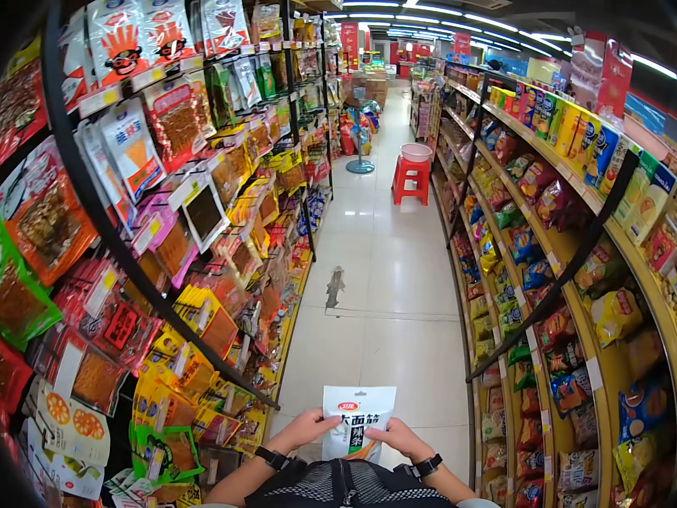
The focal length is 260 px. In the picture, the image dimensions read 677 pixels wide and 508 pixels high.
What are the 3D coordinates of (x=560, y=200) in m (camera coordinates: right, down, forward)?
(0.836, -0.207, 0.704)

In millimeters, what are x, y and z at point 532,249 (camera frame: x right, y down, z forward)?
(906, -25, 975)

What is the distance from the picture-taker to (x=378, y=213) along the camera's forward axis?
8.724 ft

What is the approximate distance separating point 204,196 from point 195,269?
0.905ft

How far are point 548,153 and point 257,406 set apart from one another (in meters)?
1.78

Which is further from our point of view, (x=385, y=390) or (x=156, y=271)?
(x=156, y=271)

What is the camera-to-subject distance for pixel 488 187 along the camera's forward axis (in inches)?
53.82

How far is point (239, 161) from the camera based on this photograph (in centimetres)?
100.3

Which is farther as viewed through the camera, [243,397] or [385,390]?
[243,397]

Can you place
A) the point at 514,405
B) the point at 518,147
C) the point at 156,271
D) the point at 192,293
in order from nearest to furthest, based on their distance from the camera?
the point at 156,271 < the point at 192,293 < the point at 514,405 < the point at 518,147

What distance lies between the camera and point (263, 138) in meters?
1.23

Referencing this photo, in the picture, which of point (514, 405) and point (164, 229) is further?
point (514, 405)

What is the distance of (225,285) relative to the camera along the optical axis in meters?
0.87

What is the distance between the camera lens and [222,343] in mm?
814

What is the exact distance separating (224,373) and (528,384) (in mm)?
1277

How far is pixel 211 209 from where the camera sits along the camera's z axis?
814mm

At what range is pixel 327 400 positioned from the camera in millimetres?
448

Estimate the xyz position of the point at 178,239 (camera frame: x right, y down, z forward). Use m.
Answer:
(-0.485, -0.045, 0.682)

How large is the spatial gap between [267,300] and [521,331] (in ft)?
4.00

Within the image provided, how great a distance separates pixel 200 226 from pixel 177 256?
0.13 metres

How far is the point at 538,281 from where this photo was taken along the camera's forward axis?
858mm

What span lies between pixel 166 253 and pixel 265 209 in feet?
2.21

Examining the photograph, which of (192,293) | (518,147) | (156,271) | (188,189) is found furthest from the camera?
(518,147)
